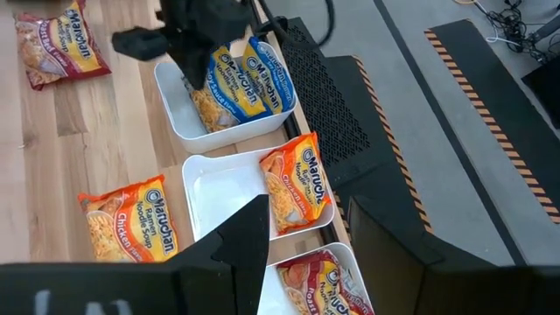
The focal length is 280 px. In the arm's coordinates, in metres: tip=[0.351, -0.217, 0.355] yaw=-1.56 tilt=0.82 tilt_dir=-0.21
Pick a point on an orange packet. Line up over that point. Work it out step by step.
Orange packet: pixel (133, 234)
Spot straight below the gripper: (235, 268)
Gap right in the picture ≈ -0.143 m
Gap up in the picture ≈ 0.036 m
Picture right, in the arm's axes = (cos(yaw), sin(yaw)) = (cos(-1.56), sin(-1.56)) = (0.011, -1.000)
Picture up, in the arm's axes = (-sin(yaw), cos(yaw)) = (1.000, 0.011)
Move = gap right * picture right + gap up * picture up = -0.143 * (0.011, -1.000) + 0.036 * (1.000, 0.011) = (0.034, 0.143) m
Goal = tip + move = (0.351, -0.217) + (0.034, 0.143) = (0.385, -0.074) m
Length of the move = sqrt(0.034^2 + 0.143^2) = 0.147 m
Already lined up (within 0.02 m)? 0.147 >= 0.02, so no
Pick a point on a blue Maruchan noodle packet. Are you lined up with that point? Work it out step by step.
Blue Maruchan noodle packet: pixel (265, 70)
Spot straight below the gripper: (235, 268)
Gap right in the picture ≈ 0.016 m
Gap up in the picture ≈ 0.286 m
Picture right, in the arm's axes = (cos(yaw), sin(yaw)) = (cos(-1.56), sin(-1.56)) = (0.011, -1.000)
Picture up, in the arm's axes = (-sin(yaw), cos(yaw)) = (1.000, 0.011)
Move = gap right * picture right + gap up * picture up = 0.016 * (0.011, -1.000) + 0.286 * (1.000, 0.011) = (0.286, -0.013) m
Goal = tip + move = (0.351, -0.217) + (0.286, -0.013) = (0.637, -0.230) m
Length of the move = sqrt(0.286^2 + (-0.013)^2) = 0.286 m
Lined up (within 0.02 m)? 0.286 >= 0.02, so no
